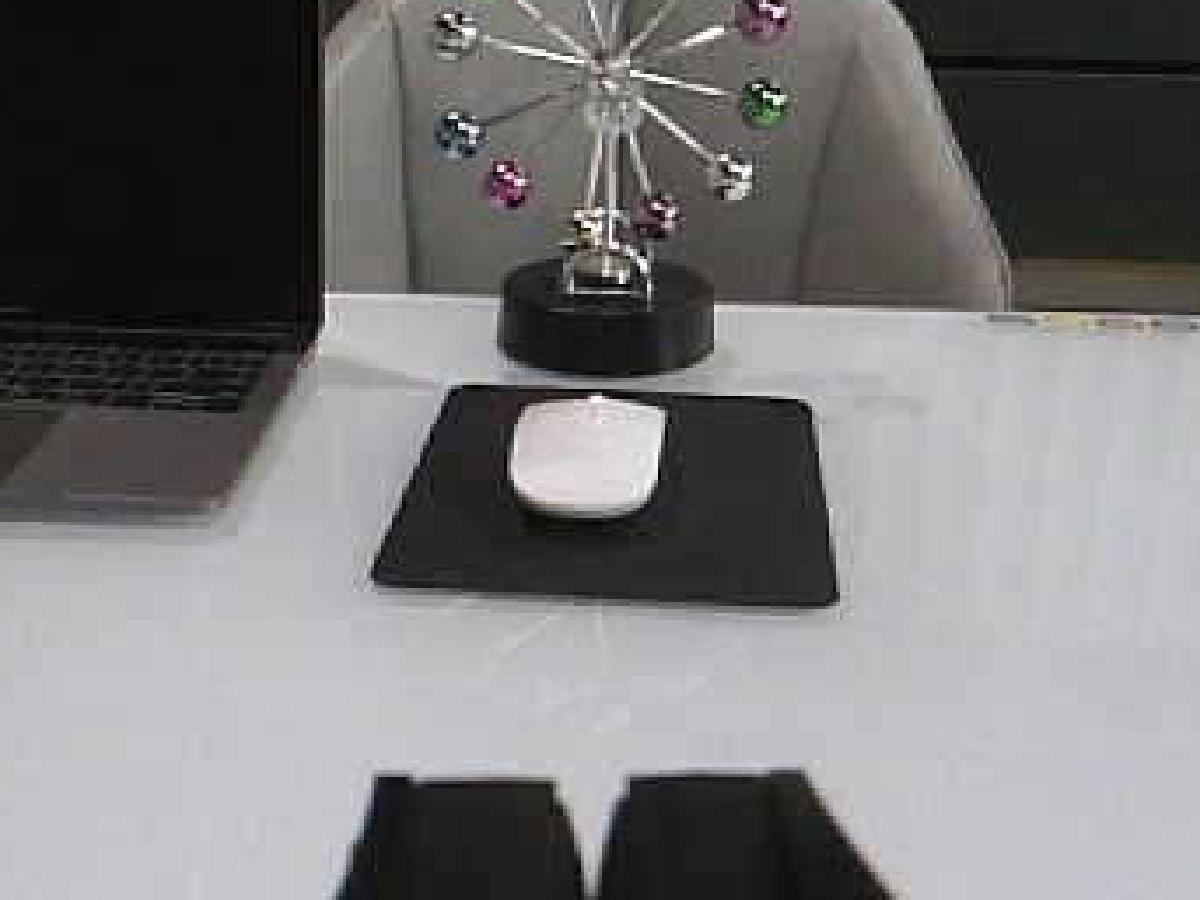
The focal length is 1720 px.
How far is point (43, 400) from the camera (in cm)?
72.9
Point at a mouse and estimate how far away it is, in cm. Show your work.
Position in the image: (586, 453)
Endpoints: (511, 444), (656, 468)
Size in pixels = sqrt((656 - 511)**2 + (468 - 444)**2) = 147 px
Actual size ~ 5.8 cm
Depth = focal length * actual size / size in pixels = 1720 * 5.8 / 147 = 67.9 cm
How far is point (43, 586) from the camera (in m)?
0.592
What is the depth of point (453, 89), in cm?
105.0
